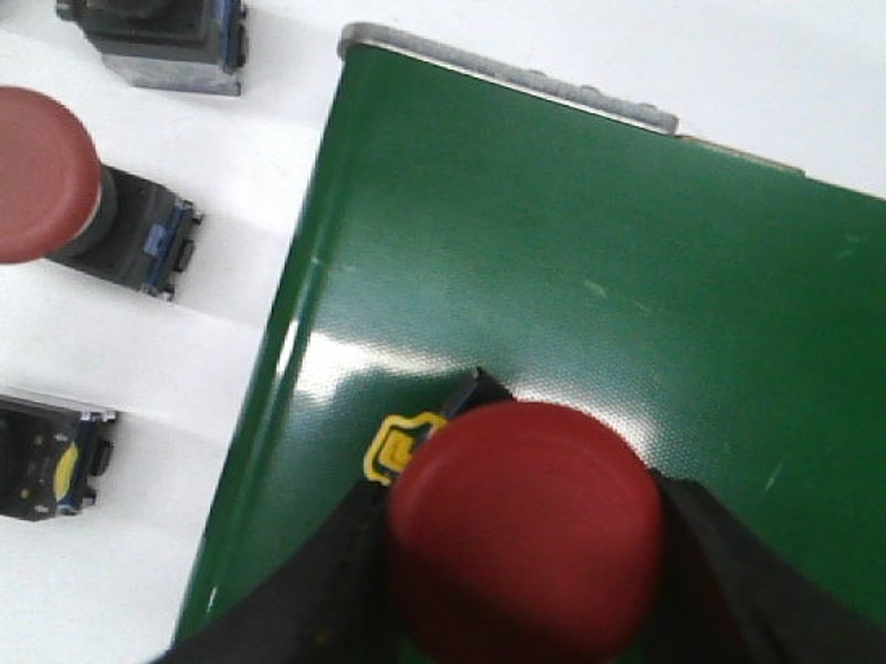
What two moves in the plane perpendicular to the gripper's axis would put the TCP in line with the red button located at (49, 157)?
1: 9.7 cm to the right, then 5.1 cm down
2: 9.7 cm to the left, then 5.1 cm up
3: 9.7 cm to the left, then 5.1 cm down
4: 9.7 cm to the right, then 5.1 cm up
2

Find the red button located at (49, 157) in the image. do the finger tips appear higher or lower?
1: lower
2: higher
1

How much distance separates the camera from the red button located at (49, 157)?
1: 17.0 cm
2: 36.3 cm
1

